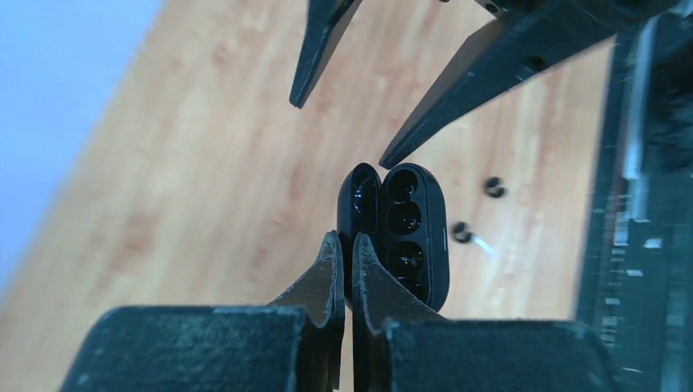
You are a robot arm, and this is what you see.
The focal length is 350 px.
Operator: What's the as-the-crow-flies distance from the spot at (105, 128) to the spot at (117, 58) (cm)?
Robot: 11.4 cm
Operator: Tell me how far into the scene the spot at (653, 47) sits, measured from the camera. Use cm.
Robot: 47.4 cm
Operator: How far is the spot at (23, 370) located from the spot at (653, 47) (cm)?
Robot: 92.6 cm
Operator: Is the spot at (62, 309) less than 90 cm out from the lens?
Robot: Yes
